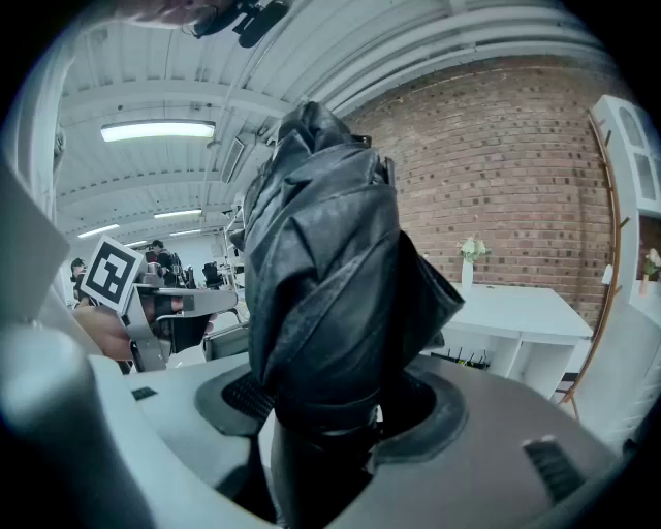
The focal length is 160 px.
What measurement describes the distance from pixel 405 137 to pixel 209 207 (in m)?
4.455

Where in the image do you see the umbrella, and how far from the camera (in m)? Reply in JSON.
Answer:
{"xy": [332, 258], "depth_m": 0.063}

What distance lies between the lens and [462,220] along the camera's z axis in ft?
2.927

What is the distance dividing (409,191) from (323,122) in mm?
1351

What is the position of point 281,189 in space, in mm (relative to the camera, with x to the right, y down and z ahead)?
(-22, -36, 67)

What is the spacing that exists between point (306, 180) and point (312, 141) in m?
0.025

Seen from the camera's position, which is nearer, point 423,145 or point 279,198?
point 279,198

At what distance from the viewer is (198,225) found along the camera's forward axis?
3792mm

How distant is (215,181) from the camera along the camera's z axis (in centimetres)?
222.9

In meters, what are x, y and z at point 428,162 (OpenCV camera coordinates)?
(0.762, -0.810, 0.954)

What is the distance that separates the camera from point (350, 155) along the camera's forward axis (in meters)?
0.064

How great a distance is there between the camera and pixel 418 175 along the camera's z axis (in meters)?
1.030

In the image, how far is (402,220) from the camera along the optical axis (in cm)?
121.4

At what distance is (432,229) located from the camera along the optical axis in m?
1.060

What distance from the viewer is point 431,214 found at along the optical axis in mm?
1040

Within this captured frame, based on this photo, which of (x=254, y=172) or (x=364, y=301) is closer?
(x=364, y=301)

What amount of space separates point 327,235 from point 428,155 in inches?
56.82

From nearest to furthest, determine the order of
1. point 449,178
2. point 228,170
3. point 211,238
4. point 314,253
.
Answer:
point 314,253
point 449,178
point 228,170
point 211,238
